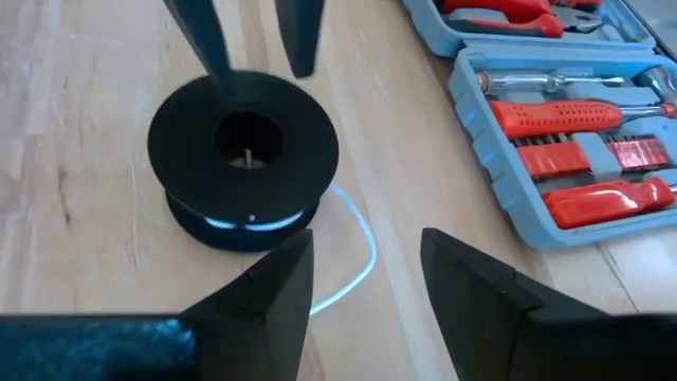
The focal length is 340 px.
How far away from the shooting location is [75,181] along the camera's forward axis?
0.440 feet

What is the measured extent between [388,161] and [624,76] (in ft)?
0.686

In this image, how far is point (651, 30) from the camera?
0.897ft

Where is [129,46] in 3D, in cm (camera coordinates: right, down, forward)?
(-10.3, -7.2, 17.0)

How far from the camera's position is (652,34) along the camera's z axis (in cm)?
27.2

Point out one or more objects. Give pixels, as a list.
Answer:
- black spool [242, 159]

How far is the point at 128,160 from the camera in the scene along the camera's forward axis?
0.143 metres

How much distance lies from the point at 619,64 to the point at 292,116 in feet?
0.807

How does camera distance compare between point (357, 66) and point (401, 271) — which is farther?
point (357, 66)

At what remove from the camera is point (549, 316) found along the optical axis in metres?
0.057

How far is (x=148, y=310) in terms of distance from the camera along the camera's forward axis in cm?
12.0

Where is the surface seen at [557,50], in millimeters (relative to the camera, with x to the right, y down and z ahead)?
(144, -91, 223)

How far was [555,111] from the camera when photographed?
0.194 m

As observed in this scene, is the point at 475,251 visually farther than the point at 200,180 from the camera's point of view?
No

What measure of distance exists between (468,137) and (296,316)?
156 millimetres

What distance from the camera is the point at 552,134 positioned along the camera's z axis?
19.6 cm

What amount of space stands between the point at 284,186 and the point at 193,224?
0.042 m

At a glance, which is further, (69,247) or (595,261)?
(595,261)
